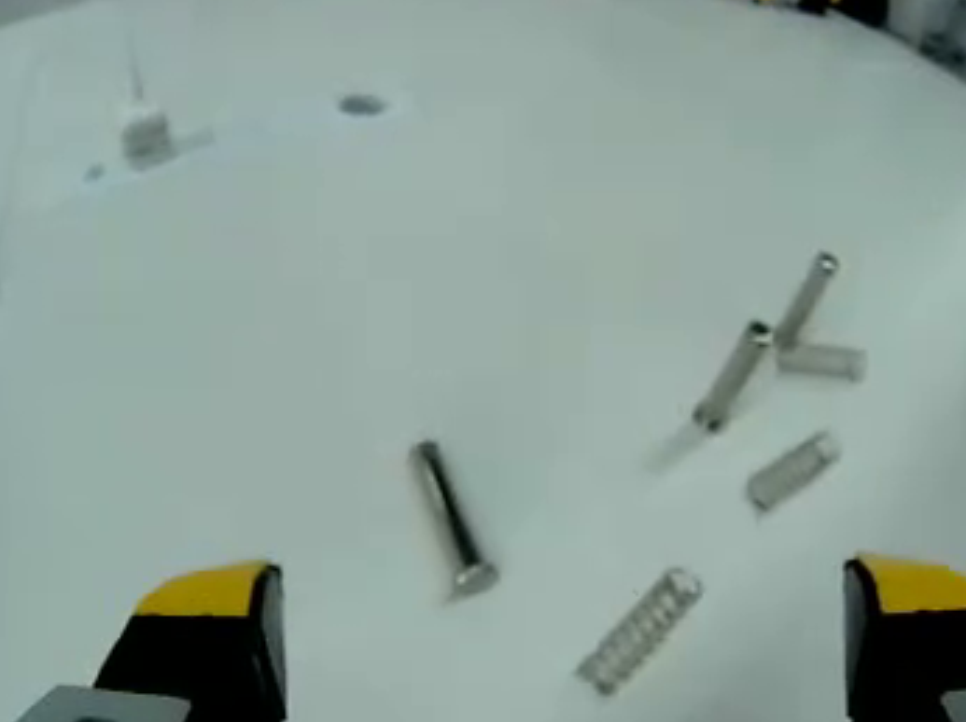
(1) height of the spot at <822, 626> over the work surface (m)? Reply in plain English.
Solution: It's 0.000 meters up.
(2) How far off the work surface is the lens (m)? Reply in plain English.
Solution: It's 0.198 meters up.
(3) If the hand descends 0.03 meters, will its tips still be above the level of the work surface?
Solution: yes
